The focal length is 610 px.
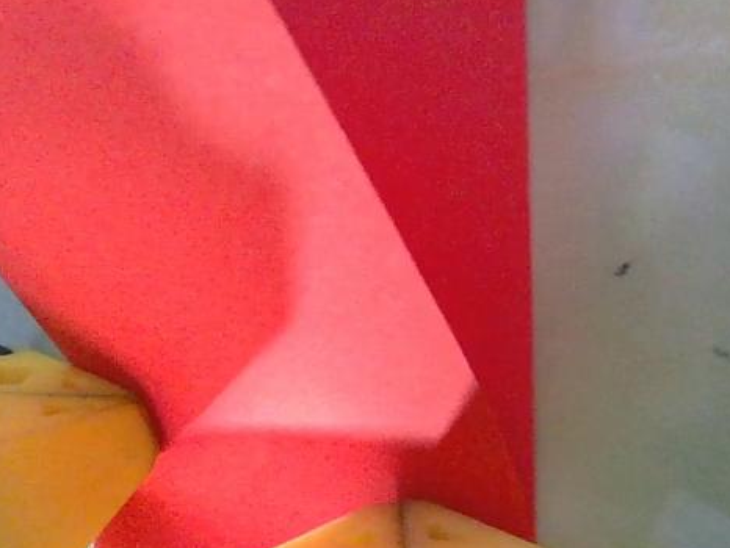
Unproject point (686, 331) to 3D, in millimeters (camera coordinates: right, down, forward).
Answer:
(35, 6, 65)

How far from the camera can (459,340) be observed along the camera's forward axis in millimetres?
77

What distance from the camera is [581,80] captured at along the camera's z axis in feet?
0.21

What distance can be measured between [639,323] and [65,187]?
4.01 inches

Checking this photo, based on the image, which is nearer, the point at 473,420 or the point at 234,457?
the point at 473,420

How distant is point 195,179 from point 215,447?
0.05 meters

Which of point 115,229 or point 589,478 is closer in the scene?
point 589,478

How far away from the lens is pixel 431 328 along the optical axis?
0.259 ft

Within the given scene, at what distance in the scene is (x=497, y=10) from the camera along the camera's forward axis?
6.6 cm

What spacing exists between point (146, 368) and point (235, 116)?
54mm

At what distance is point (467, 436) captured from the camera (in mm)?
81

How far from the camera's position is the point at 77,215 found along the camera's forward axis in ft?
0.38

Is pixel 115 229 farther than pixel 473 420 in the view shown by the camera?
Yes

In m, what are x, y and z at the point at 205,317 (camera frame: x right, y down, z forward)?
(-0.026, 0.007, 0.102)

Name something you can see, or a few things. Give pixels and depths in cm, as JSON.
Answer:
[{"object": "paper", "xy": [356, 323], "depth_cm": 8.5}]

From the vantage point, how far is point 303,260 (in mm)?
87

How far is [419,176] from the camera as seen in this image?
0.07 metres

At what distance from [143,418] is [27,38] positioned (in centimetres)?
7.2
